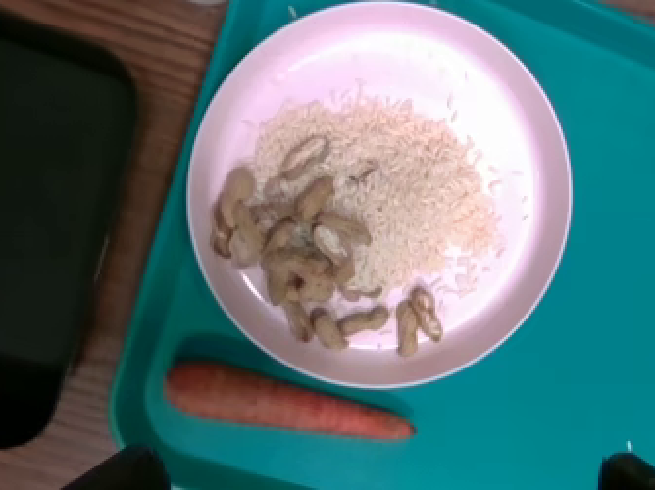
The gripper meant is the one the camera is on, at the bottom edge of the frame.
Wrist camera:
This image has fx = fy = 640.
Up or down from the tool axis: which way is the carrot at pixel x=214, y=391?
down

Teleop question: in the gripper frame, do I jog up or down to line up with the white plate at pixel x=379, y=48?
up

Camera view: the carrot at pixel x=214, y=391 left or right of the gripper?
left

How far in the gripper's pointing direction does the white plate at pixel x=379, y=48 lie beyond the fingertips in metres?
0.250 m

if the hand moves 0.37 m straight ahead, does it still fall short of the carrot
no

